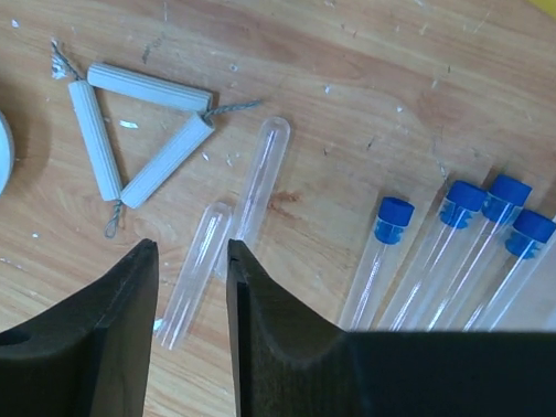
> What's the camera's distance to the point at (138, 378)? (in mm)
about 106 millimeters
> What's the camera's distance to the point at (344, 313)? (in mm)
about 222 millimeters
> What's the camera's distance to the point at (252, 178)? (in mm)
about 209 millimeters
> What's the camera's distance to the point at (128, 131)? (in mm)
about 208 millimeters
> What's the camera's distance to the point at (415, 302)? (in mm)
about 217 millimeters
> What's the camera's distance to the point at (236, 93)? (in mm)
about 199 millimeters
